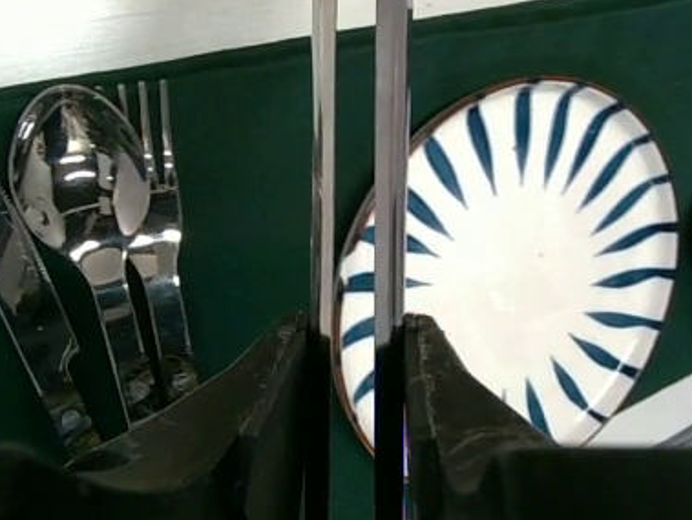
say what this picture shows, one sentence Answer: A gripper's two jaws reach over a dark green cloth with a blue-striped white plate on the right and a metal spoon, fork and knife on the left.
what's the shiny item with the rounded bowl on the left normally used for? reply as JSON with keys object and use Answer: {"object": "spoon", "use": "scooping, stirring and eating food"}
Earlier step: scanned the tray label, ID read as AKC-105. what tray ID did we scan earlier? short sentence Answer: The scanned tray ID was AKC-105.
Of the spot at pixel (x=141, y=301) and the spot at pixel (x=227, y=426), which lies nearer to the camera? Answer: the spot at pixel (x=227, y=426)
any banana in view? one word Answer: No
Camera-to-striped plate at pixel (x=517, y=261) range? Answer: 0.338 m
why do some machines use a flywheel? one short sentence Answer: A flywheel stores rotational energy to smooth out changes in speed.
Calculate the distance from the dark green placemat at pixel (x=252, y=152) to the spot at pixel (x=227, y=426). Answer: 0.185 m
